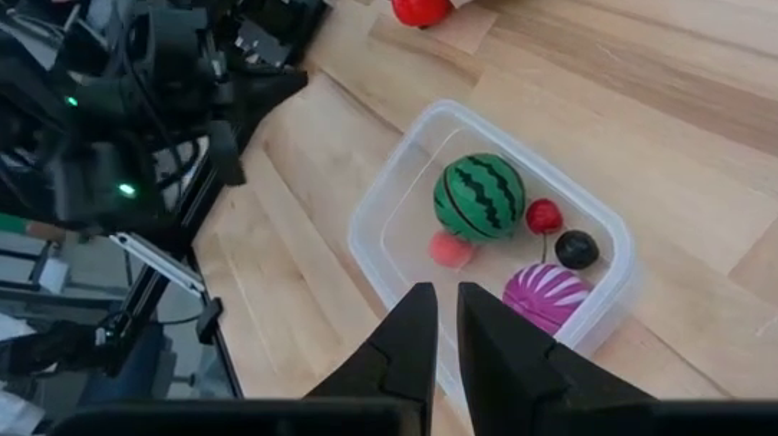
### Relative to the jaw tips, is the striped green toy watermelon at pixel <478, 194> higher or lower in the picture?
higher

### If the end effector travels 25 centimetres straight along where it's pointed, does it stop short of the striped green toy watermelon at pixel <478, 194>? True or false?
false

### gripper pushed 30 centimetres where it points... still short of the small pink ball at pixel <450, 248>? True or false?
false

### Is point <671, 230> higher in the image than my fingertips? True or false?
true

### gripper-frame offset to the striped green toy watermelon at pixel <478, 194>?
3.2 centimetres right / 3.1 centimetres down / 18.4 centimetres forward

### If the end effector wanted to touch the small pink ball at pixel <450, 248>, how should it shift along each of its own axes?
1.8 centimetres right / 8.1 centimetres down / 21.4 centimetres forward

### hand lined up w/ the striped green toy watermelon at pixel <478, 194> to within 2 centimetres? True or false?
false

